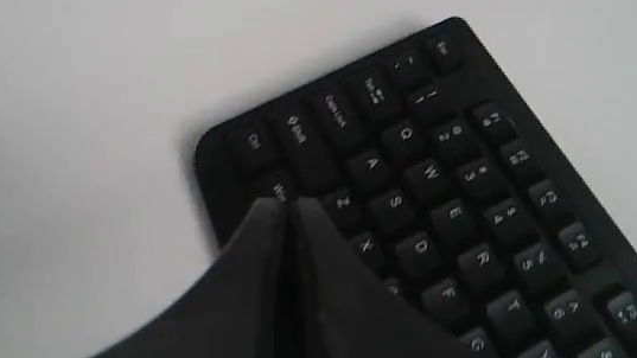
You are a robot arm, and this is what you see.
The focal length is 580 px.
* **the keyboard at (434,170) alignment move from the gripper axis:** Right by 64 millimeters, down by 34 millimeters
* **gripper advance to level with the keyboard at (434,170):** 115 millimeters
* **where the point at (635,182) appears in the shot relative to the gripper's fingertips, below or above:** Above
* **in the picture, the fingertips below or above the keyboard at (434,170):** Below
